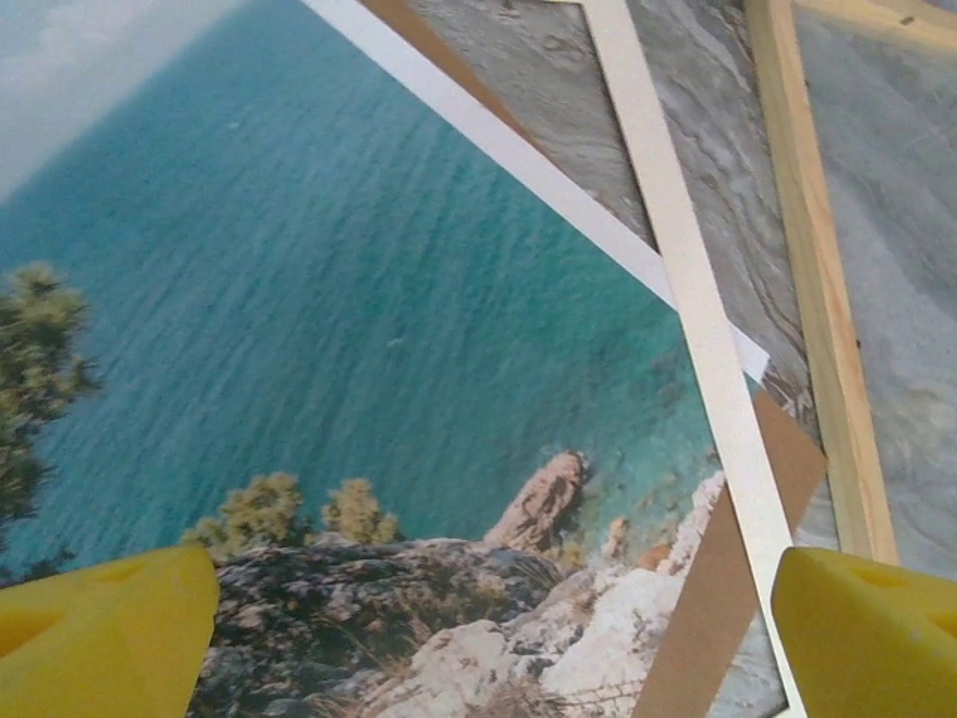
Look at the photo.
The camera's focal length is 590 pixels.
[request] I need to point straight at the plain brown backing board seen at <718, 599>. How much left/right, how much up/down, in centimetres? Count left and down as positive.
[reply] -8.6, +10.6
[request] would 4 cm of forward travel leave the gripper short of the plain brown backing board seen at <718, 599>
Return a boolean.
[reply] True
